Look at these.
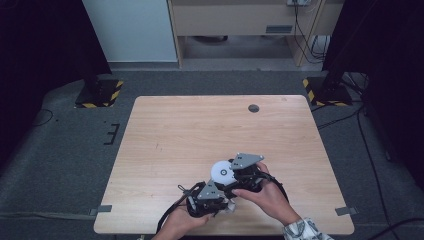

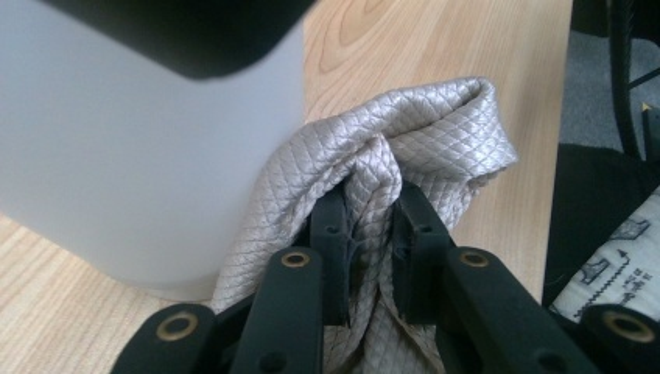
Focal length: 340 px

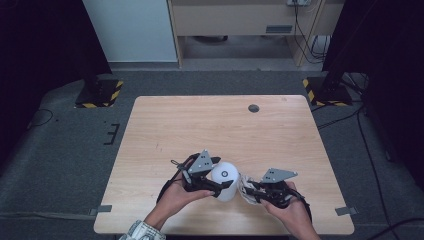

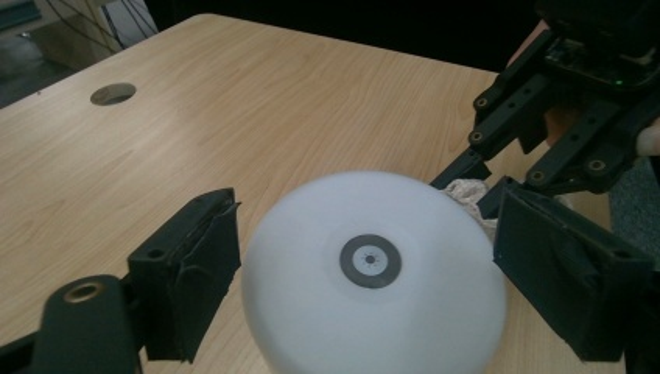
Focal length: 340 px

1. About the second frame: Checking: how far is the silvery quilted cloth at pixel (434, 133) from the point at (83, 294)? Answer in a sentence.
It's about 13.5 centimetres.
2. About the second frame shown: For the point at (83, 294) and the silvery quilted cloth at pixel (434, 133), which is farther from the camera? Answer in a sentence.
The point at (83, 294), it's more distant.
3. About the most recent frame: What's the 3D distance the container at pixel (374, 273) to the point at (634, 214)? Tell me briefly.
Straight line: 126.6 centimetres.
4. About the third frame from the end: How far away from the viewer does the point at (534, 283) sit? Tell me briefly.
Approximately 14.3 centimetres.
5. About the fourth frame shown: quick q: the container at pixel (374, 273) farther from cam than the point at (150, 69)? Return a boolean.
False
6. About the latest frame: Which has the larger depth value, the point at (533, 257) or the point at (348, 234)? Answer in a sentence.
I think the point at (348, 234).
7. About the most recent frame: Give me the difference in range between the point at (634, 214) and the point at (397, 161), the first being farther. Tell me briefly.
68.1 centimetres more distance.
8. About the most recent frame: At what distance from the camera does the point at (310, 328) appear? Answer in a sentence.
That's 9.2 centimetres.
